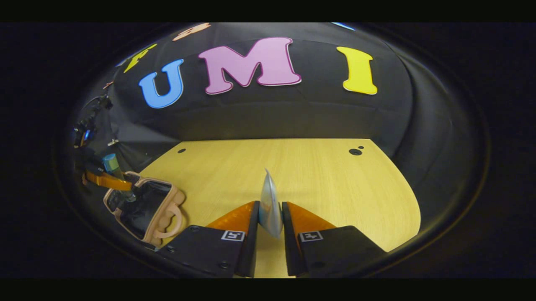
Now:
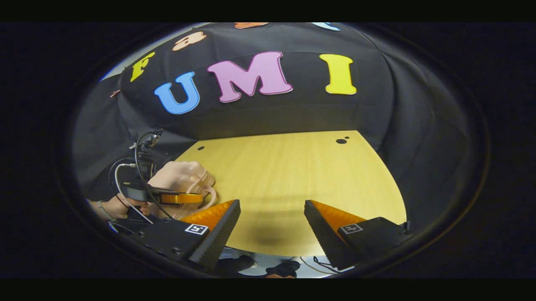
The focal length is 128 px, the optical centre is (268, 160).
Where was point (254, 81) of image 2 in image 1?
[252, 69]
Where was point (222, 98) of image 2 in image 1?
[208, 89]
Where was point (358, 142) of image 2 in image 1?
[374, 154]
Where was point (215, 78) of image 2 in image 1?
[204, 65]
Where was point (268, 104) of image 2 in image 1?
[267, 98]
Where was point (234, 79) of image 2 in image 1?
[227, 66]
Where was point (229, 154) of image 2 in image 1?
[212, 162]
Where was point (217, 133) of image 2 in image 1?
[203, 133]
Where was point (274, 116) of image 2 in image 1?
[273, 115]
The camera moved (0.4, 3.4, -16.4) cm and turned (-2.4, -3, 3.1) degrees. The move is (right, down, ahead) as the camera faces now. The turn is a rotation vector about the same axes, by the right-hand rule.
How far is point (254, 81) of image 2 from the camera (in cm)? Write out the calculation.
In image 1: (252, 69)
Lens distortion: too large to triangulate
Depth ≈ 49.4 cm
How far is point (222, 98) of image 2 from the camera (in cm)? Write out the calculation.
In image 1: (208, 89)
Lens distortion: too large to triangulate
Depth ≈ 57.7 cm
